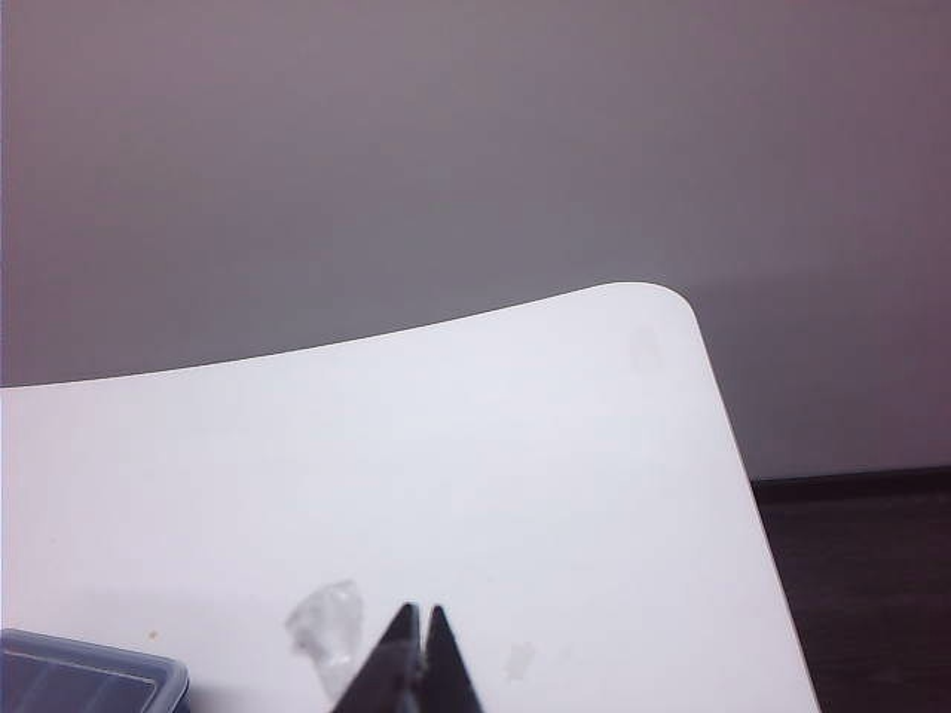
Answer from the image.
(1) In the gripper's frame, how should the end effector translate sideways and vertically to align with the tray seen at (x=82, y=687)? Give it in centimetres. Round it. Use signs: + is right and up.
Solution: -16, -18
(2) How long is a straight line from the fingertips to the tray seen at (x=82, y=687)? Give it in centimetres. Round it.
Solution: 26
